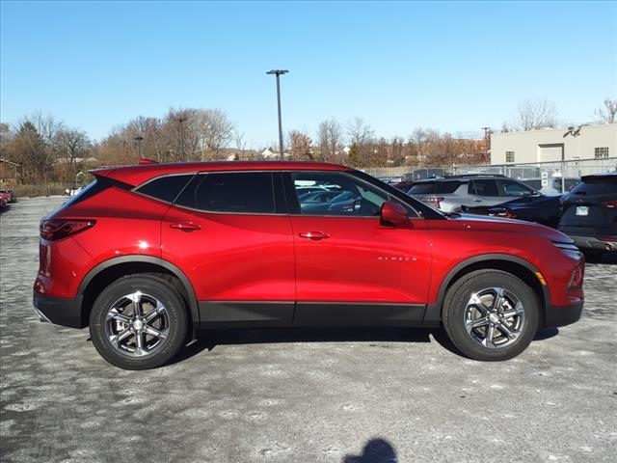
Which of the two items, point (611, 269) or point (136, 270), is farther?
point (611, 269)

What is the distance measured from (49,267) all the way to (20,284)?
17.0 ft

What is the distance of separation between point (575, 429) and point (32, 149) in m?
84.9

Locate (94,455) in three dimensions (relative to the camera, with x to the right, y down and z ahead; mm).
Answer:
(-1257, 1319, 3432)

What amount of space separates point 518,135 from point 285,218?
203 feet

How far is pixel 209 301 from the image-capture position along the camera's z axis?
15.7ft

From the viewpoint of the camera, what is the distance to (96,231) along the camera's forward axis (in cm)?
470

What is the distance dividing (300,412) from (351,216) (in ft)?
5.58

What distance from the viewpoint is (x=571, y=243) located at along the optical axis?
5.18m

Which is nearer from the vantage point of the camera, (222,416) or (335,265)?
(222,416)

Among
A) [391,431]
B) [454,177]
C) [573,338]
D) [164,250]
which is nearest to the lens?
[391,431]

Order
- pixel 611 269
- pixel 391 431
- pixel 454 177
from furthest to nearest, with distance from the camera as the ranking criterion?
1. pixel 454 177
2. pixel 611 269
3. pixel 391 431

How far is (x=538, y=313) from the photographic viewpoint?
16.3 feet

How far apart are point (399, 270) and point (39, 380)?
3064 millimetres

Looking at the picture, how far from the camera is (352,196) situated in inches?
199

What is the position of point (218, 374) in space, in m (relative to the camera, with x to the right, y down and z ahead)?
(-0.74, 1.17, 4.76)

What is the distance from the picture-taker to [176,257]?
186 inches

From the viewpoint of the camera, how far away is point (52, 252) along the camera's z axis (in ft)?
15.7

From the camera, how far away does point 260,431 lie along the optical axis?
3703 mm

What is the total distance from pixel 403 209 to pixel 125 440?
2.68 meters

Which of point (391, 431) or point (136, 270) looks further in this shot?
point (136, 270)

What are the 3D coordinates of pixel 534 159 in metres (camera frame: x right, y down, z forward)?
(23.61, -7.50, 60.91)

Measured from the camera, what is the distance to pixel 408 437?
11.7 feet
